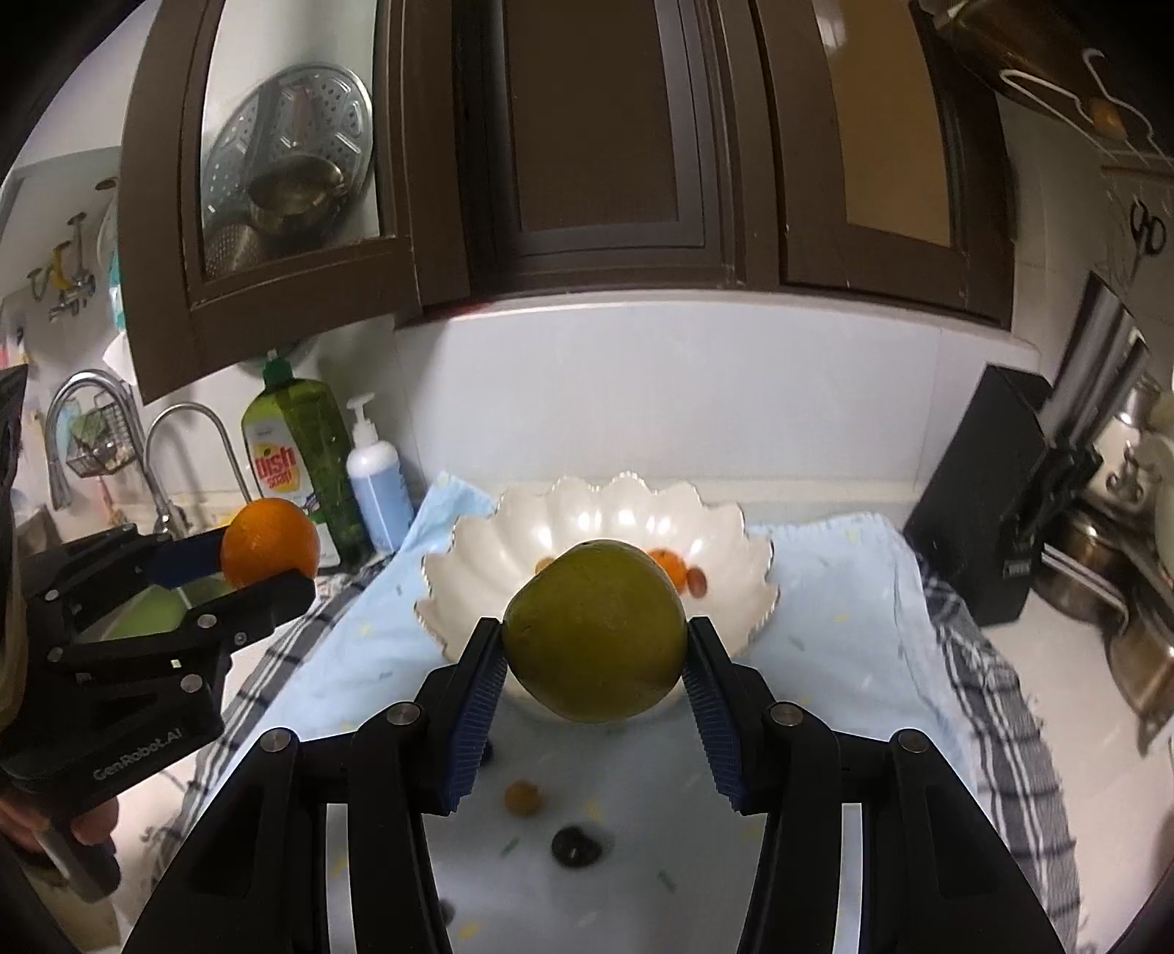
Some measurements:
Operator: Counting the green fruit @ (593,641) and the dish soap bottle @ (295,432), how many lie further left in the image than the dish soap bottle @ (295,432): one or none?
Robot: none
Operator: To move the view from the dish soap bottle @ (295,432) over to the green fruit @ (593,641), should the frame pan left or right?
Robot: right
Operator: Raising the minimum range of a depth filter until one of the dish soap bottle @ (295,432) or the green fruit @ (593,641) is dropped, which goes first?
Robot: the green fruit
